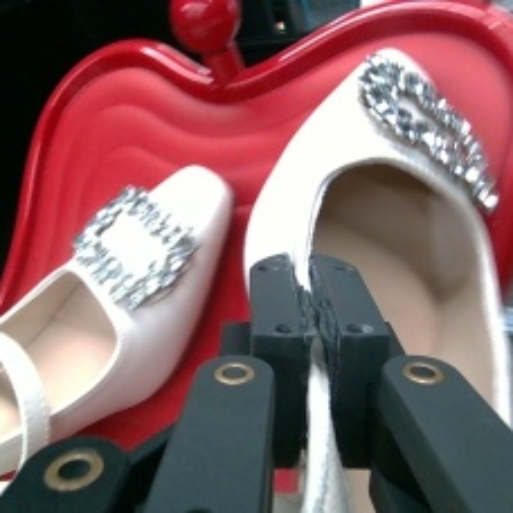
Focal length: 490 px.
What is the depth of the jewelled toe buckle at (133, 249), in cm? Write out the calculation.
Real span ~ 3.9 cm
Edge pixels: (100, 283), (168, 215)
Span in the image = sqrt((168 - 100)**2 + (283 - 215)**2) = 96 px
Distance = focal length * real span / span in the image = 490 * 3.9 / 96 = 19.9 cm
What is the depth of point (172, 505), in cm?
4.9
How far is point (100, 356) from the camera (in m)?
0.228
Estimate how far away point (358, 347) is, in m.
0.079
